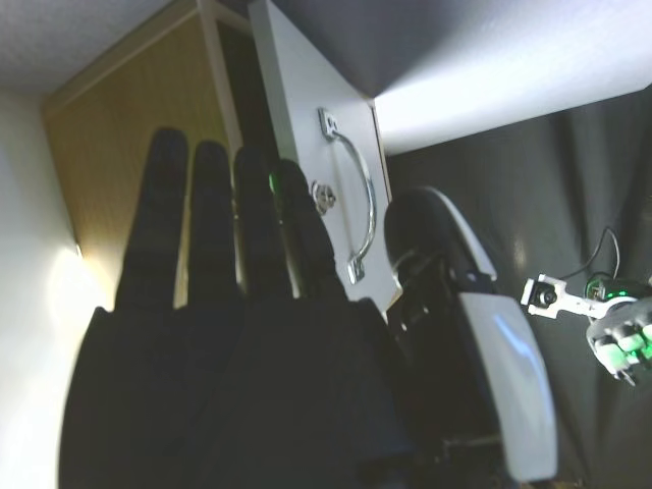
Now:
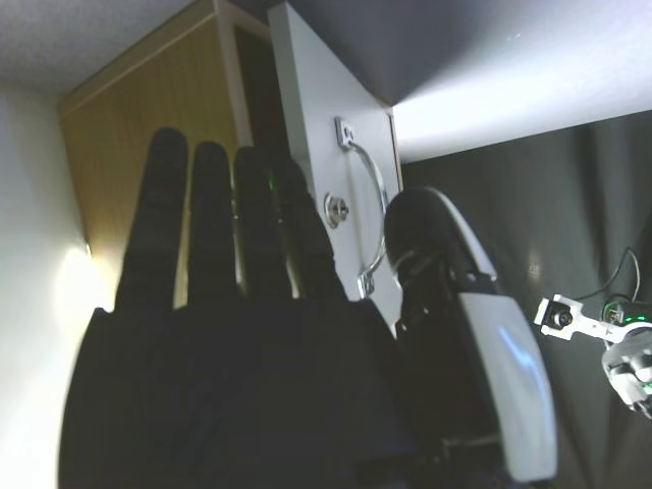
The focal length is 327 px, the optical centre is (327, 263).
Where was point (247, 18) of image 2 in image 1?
[229, 14]
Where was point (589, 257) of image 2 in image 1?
[570, 240]
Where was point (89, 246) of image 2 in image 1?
[79, 246]
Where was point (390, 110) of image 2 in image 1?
[372, 102]
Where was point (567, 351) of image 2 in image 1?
[553, 329]
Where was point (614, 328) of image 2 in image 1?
[597, 304]
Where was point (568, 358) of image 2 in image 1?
[555, 334]
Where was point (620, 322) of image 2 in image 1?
[603, 298]
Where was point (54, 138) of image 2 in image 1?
[39, 139]
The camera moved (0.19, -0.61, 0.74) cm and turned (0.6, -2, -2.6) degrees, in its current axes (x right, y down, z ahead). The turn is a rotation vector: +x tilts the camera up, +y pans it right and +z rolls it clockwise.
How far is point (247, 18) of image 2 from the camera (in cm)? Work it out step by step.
In image 1: (229, 14)
Lens distortion: too large to triangulate
Depth by eye: about 19.3 cm
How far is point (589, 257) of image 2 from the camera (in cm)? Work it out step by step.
In image 1: (570, 240)
Lens distortion: too large to triangulate
Depth by eye: about 79.1 cm
